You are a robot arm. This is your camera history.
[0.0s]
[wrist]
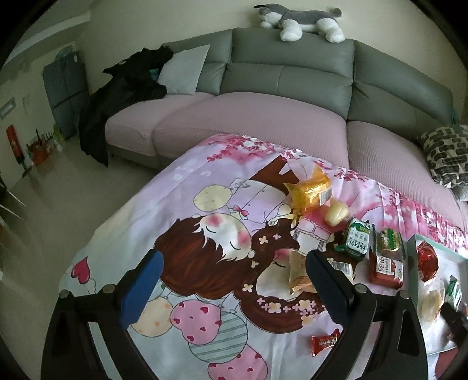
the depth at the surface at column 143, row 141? Close to 75.3 centimeters.
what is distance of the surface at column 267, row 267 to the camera Its depth is about 23.2 centimeters.
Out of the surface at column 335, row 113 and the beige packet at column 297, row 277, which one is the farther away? It's the surface at column 335, row 113.
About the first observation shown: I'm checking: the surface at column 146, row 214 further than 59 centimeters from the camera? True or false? False
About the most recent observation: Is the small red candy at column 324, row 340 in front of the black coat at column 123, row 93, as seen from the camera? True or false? True
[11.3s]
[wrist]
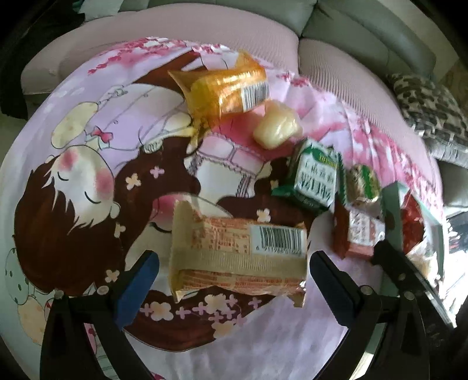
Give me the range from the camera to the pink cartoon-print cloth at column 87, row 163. 11.8 centimeters, roughly.
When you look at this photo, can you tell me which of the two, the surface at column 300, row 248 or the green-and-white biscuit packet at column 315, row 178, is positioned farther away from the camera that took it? The more distant is the green-and-white biscuit packet at column 315, row 178.
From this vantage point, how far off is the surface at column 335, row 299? Looks like 7.2 centimeters.
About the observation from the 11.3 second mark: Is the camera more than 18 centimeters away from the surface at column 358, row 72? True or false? True
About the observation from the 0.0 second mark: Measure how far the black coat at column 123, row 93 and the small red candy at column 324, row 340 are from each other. Straight line: 144.3 centimeters.
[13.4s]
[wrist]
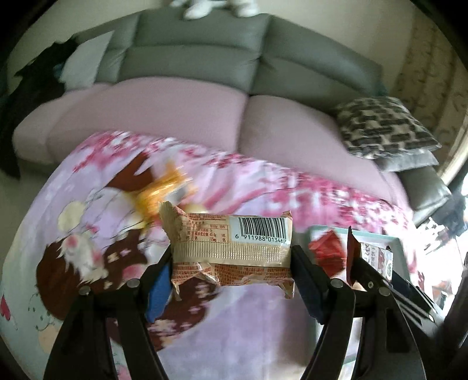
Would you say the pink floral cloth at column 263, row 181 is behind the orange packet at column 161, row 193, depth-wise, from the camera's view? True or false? True
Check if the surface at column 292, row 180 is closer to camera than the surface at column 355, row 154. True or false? True
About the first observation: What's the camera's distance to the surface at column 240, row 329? It's 17.4 centimeters away.
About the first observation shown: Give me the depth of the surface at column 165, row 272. I'd estimate 22.1 centimeters.
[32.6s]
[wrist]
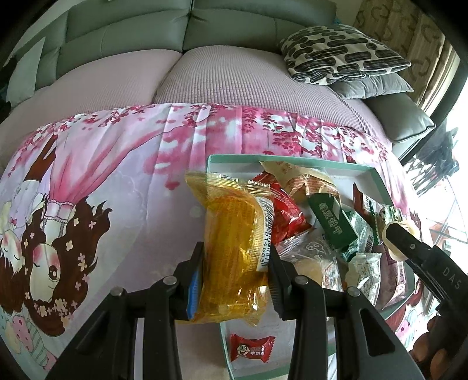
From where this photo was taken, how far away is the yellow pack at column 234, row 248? It's roughly 9.5 centimeters from the lens.
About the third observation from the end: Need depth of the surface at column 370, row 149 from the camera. Around 21.2 centimeters.
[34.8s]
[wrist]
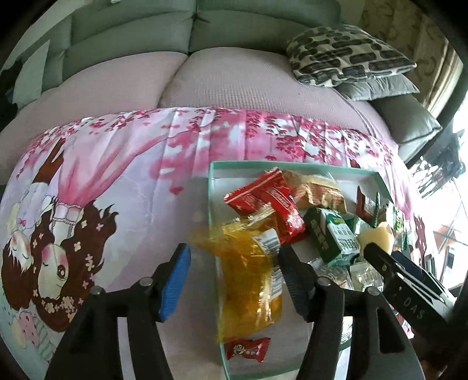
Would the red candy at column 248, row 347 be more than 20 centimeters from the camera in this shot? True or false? False
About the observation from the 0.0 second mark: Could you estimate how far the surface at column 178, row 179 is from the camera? 35.1 centimeters, roughly.
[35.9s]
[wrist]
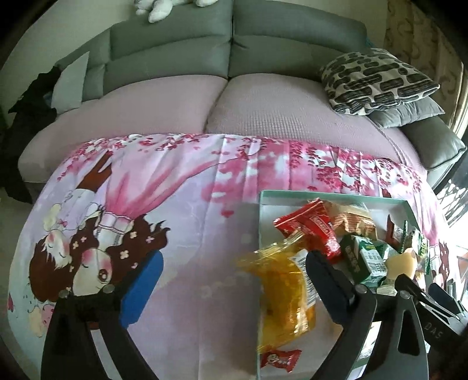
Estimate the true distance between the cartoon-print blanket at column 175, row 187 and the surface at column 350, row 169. About 31.8 centimeters apart.
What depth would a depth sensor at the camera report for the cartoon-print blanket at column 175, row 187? About 26.6 centimeters.
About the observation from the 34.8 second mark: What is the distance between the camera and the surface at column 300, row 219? 16.2 centimeters.
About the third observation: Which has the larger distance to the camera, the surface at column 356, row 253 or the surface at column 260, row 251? The surface at column 356, row 253 is farther.
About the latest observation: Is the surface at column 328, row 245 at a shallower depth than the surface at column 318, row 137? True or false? True
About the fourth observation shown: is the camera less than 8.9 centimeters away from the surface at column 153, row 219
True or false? False
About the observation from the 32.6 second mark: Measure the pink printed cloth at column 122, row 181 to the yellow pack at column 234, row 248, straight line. Roughly 17.6 centimeters in a straight line.
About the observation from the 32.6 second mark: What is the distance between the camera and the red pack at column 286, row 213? I'd estimate 15.1 centimeters.
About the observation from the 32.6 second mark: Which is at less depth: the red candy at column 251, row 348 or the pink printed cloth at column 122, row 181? the red candy
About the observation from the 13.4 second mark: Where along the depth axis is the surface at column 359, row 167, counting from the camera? Maybe 47.2 centimeters.
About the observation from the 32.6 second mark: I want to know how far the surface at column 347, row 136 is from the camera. 32.2 centimeters or so.
